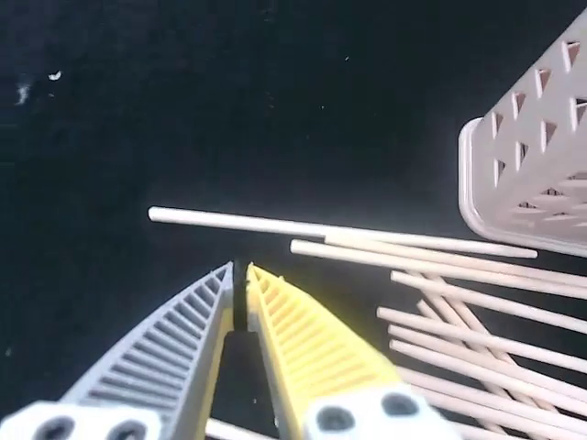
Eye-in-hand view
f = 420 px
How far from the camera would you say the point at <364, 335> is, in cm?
~19.2 cm
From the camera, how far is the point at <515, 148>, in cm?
~18.6 cm
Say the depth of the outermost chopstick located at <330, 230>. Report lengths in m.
~0.208 m
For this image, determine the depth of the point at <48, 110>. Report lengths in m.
~0.217 m
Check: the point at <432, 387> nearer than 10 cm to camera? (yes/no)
no
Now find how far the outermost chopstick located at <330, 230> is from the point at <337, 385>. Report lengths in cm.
~12.6 cm
